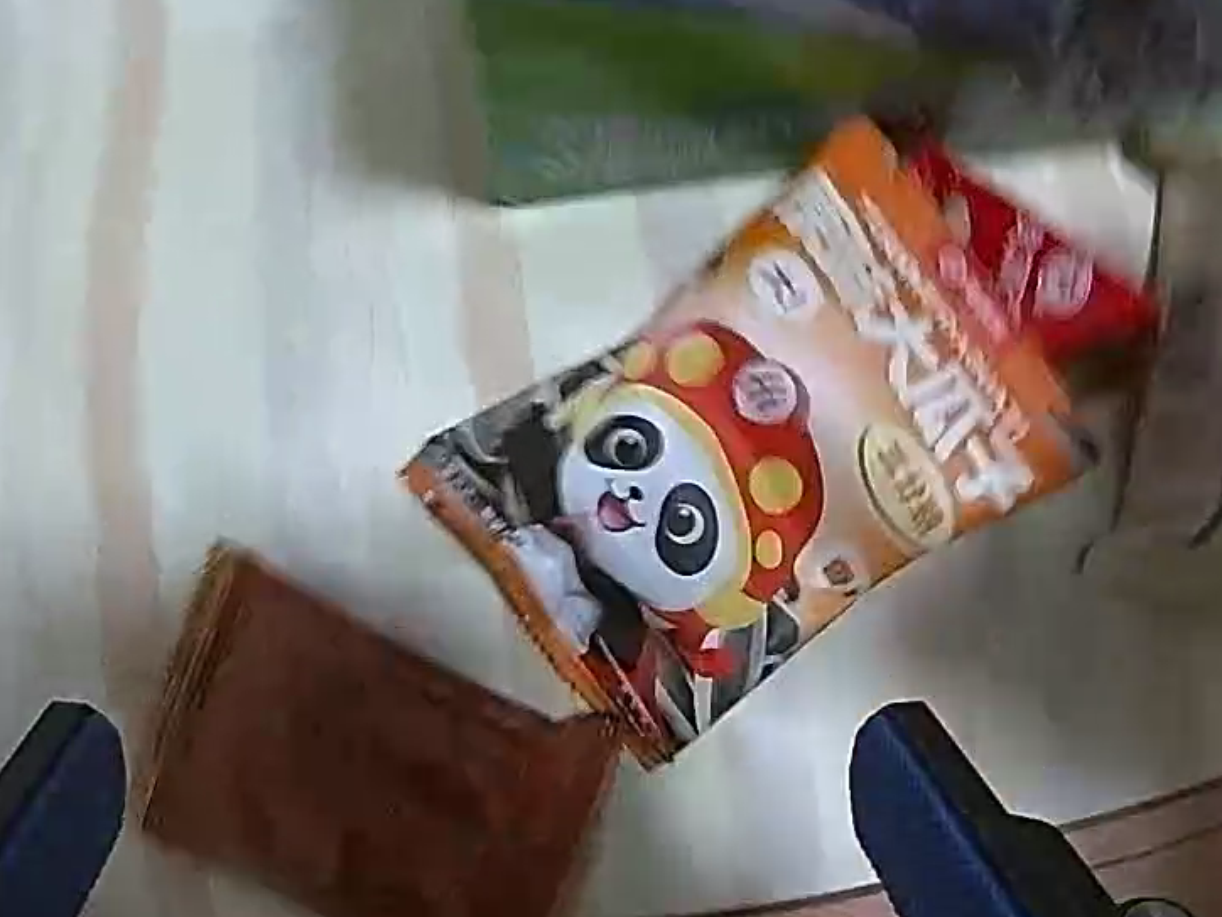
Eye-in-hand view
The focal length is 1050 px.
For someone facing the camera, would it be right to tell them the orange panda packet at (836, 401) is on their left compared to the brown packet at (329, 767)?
yes
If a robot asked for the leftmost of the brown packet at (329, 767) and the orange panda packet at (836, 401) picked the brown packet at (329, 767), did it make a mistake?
no
